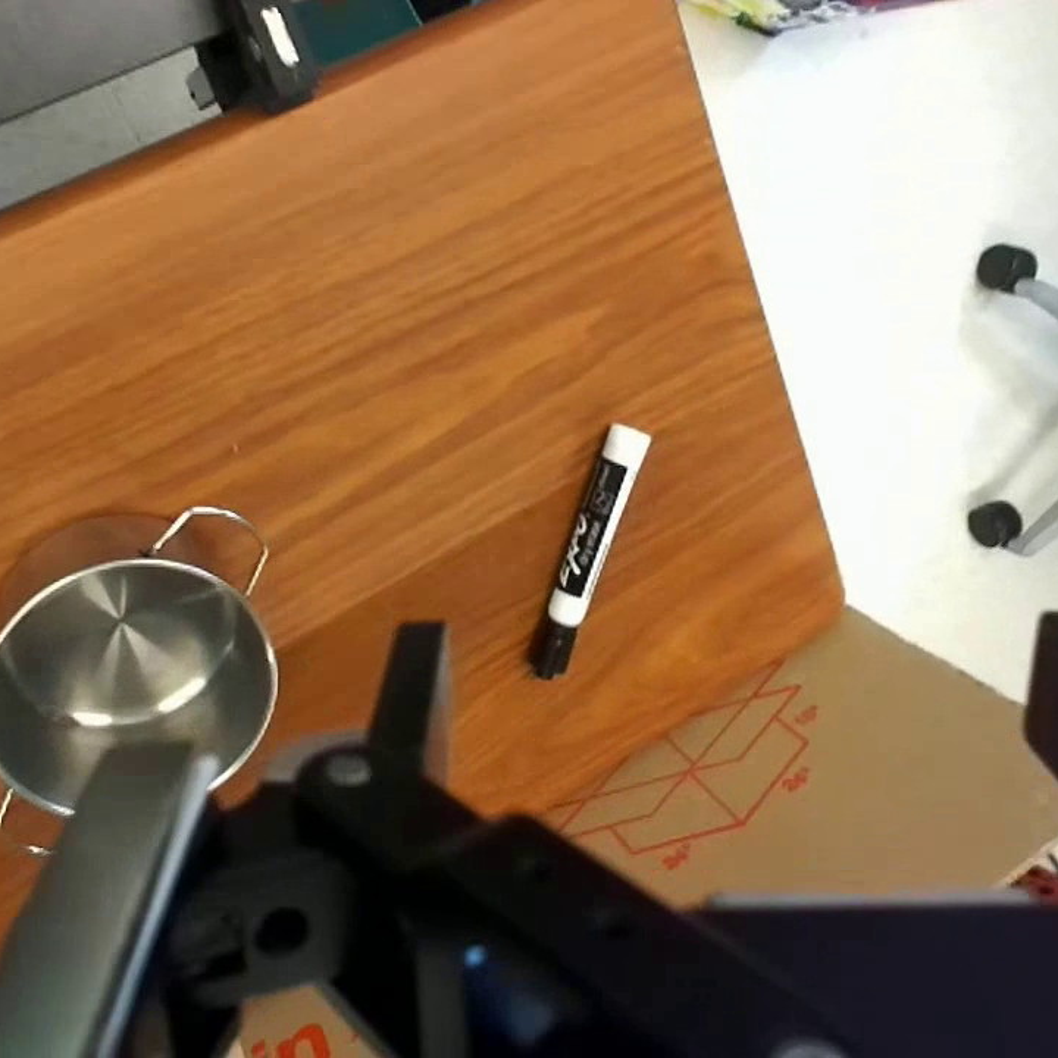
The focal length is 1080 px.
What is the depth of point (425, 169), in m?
0.418
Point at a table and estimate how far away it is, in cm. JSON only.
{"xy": [354, 354], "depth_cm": 42.8}
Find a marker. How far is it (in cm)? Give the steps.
Position in the image: (589, 550)
Edges: (539, 678), (632, 427)
Size in pixels = sqrt((632 - 539)**2 + (678 - 427)**2) = 268 px
Real size ~ 12.3 cm
Distance = focal length * real size / size in pixels = 1080 * 12.3 / 268 = 49.6 cm
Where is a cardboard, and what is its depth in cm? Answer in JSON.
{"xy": [882, 770], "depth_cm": 50.0}
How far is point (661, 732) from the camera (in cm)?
55.2
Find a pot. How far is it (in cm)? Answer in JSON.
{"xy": [124, 676], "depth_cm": 42.3}
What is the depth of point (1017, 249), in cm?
136.5
